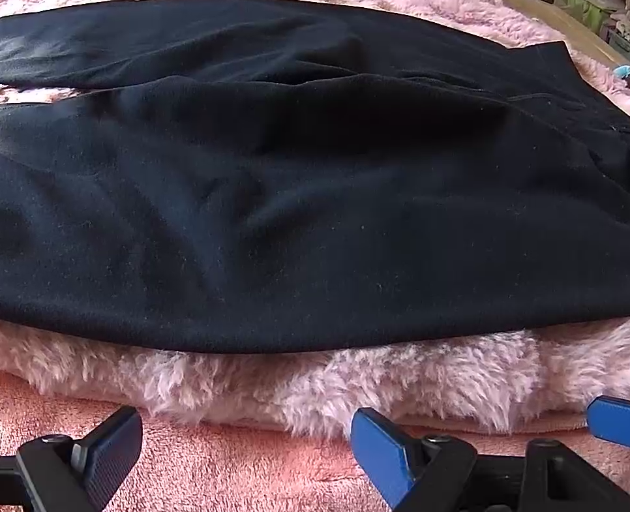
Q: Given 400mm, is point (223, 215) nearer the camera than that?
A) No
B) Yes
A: B
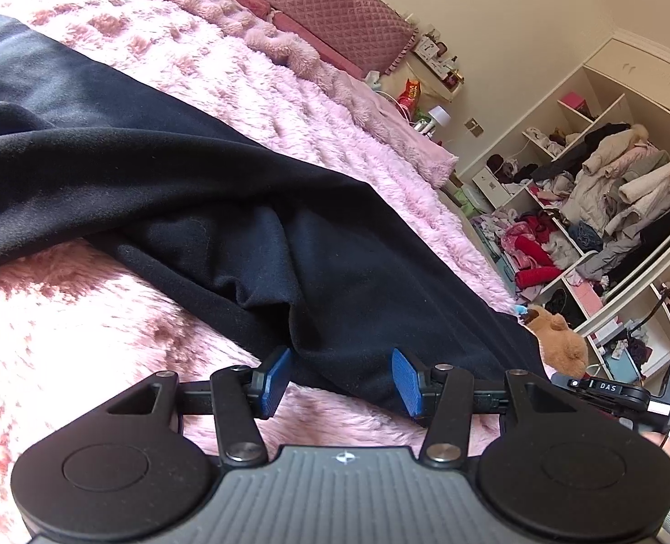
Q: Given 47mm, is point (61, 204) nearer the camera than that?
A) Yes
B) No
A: B
